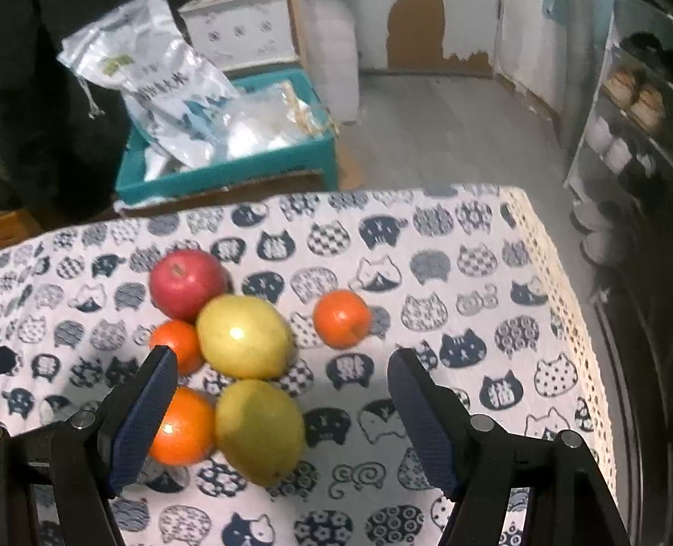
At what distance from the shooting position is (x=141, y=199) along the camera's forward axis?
456 millimetres

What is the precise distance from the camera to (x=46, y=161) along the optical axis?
46.6 centimetres

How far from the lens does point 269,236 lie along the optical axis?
33.7cm

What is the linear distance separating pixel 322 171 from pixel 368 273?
0.24 metres

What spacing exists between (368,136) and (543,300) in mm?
949

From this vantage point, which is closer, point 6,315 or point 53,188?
point 6,315

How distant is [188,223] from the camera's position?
34.4cm

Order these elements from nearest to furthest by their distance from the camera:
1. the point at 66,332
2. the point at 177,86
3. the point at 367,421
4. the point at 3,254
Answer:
1. the point at 367,421
2. the point at 66,332
3. the point at 3,254
4. the point at 177,86

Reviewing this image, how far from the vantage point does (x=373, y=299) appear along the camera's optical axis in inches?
12.25

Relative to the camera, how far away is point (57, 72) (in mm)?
387

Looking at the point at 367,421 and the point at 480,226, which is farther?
the point at 480,226

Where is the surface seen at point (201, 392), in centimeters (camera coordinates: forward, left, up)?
(26.5, 11.2, -10.4)

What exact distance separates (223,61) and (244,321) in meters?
0.61

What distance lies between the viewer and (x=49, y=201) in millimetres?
507

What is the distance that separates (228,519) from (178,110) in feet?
1.78

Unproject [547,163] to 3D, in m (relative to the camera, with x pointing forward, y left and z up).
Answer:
(1.008, -0.769, 0.372)

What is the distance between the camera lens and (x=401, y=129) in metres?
1.11

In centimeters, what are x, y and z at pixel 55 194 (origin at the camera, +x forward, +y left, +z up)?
(51.1, 56.4, 16.2)

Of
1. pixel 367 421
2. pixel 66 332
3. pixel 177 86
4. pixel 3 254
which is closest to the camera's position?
pixel 367 421

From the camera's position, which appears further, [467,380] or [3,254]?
[3,254]

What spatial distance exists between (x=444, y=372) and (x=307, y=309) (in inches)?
5.26

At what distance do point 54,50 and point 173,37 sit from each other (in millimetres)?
229

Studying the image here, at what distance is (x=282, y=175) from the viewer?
492 millimetres
